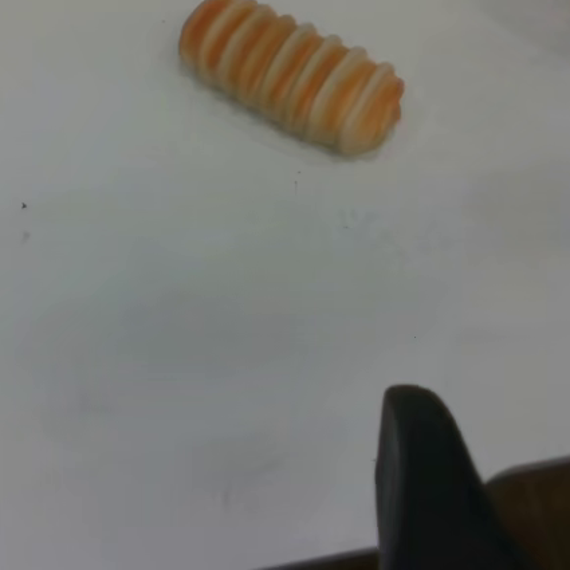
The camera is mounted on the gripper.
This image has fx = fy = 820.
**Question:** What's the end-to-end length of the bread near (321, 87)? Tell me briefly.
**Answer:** 14.5 centimetres or so.

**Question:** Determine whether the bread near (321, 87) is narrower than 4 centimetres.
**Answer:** no

